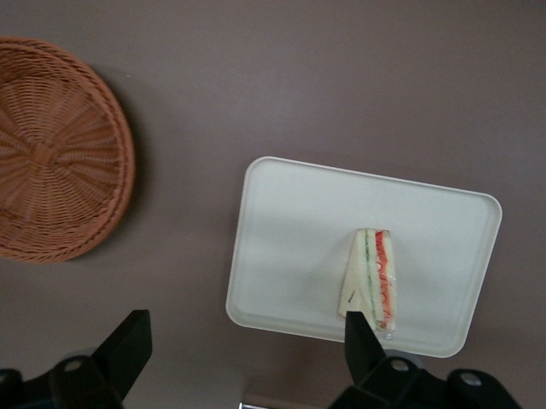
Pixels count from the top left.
Of the two, the point at [532, 72] and the point at [521, 364], the one nearest the camera is the point at [532, 72].
Between the point at [266, 103] and the point at [129, 338], the more distant from the lens is the point at [266, 103].
The 3D distance between the point at [129, 338] and the point at [532, 72] comes to 57.3cm.
